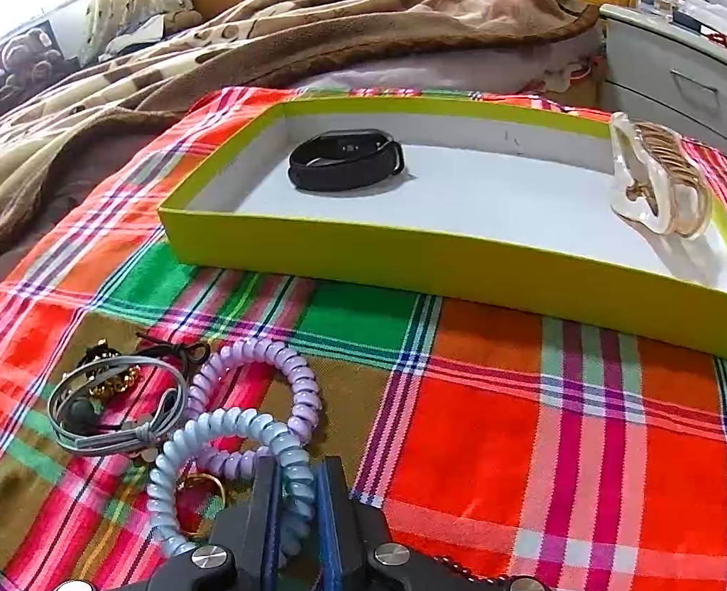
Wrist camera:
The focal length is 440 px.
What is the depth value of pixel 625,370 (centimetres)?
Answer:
Roughly 14.4 centimetres.
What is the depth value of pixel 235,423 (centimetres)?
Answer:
Roughly 12.8 centimetres.
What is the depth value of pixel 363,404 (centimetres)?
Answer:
Roughly 14.3 centimetres.
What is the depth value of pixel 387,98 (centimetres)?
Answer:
Roughly 27.2 centimetres.
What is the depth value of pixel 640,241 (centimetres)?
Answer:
Roughly 19.7 centimetres.
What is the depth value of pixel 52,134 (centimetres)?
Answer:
Roughly 60.4 centimetres.
